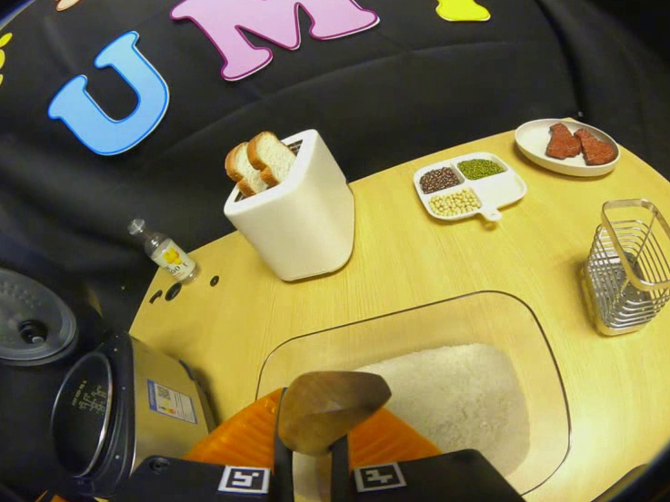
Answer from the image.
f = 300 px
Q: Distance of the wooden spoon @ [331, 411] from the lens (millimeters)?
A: About 78 mm from the camera.
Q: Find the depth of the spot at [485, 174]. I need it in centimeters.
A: Looks like 43 cm.
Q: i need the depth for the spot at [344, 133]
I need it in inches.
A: The depth is 24 in.
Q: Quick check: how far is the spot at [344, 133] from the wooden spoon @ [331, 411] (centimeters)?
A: About 63 cm apart.
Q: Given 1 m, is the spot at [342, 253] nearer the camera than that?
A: Yes.
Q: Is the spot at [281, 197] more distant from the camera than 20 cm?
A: Yes.
